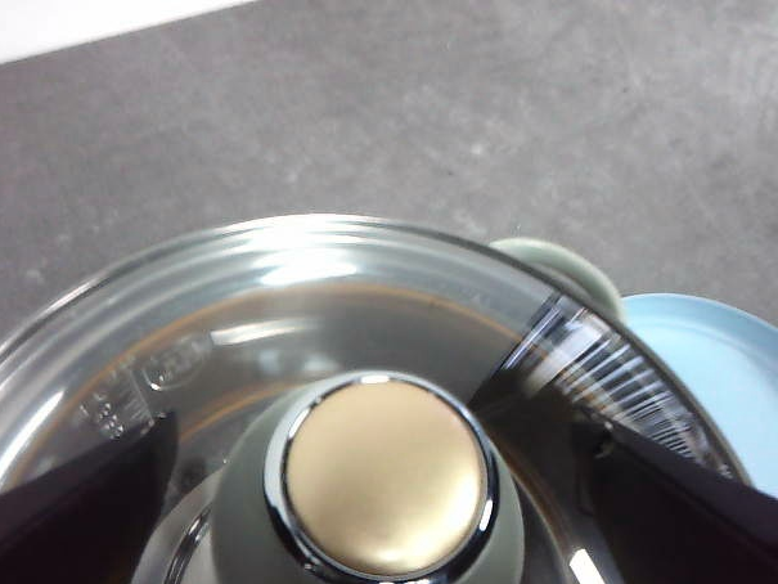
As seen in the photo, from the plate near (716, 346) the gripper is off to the left.
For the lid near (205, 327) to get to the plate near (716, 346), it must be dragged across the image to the right.
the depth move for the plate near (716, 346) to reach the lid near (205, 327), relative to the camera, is closer
